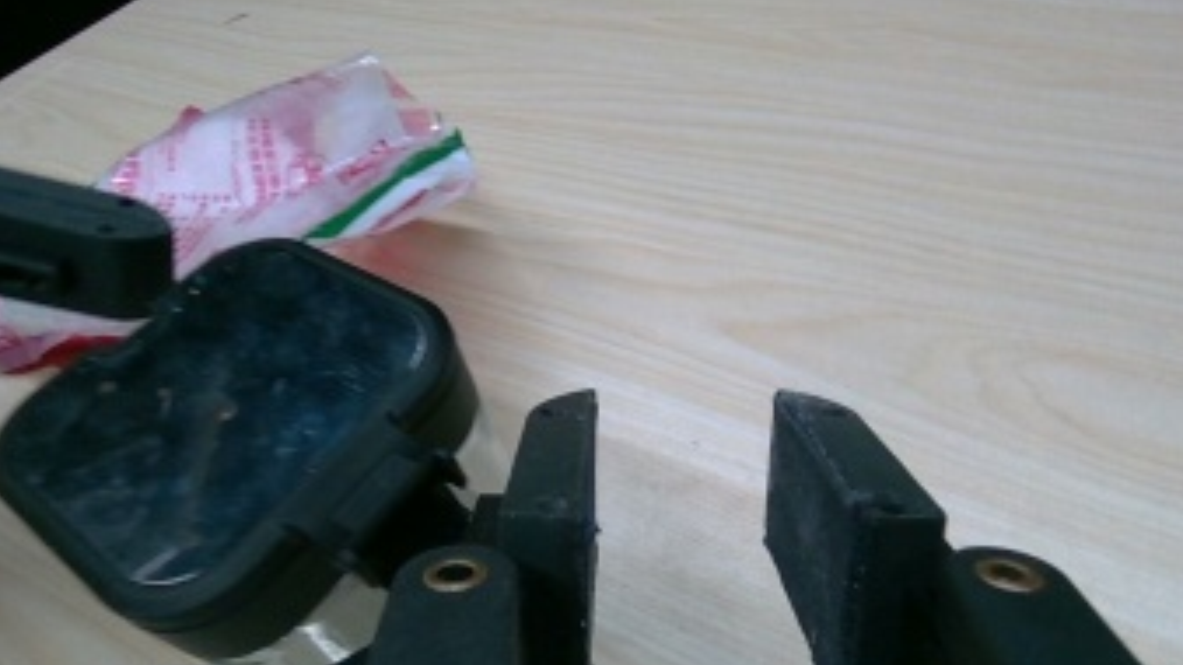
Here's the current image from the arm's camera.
**Would a gripper nudging the black bar @ (19,232) straight to the image's vertical midline push it left or right? Return JSON.**
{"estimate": "right"}

**For someone looking through this camera's viewfinder, is the black lid @ (229,442) on their right or left? Return JSON.**
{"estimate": "left"}

**If the camera turned away from the black bar @ (19,232) by mistake, from which edge of the view would the black bar @ (19,232) leave, left or right? Return JSON.**
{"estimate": "left"}

**Which vertical rule-of-thirds line is the black lid @ (229,442) farther from: right or left? Return JSON.**
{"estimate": "right"}

